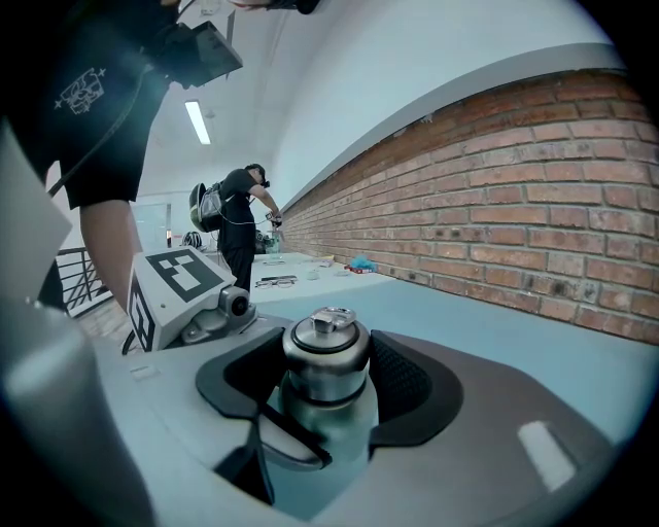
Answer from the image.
Input: Next: point column 263, row 121 or point column 324, row 302, which is closer to the camera?
A. point column 324, row 302
B. point column 263, row 121
Output: A
Input: Next: point column 396, row 339 or point column 270, row 269, which is closer to the camera?
A. point column 270, row 269
B. point column 396, row 339
Output: B
Input: Next: point column 325, row 225 or point column 308, row 274, which is closer to the camera?
A. point column 325, row 225
B. point column 308, row 274
Output: B
Input: Please report the distance between the lens and point column 332, row 256.
A. 179.4 cm
B. 77.7 cm
C. 118.1 cm
D. 51.2 cm
Output: C
Input: What's the straight distance from point column 332, row 256 over to point column 396, row 339?
A. 193.7 cm
B. 111.0 cm
C. 337.9 cm
Output: B
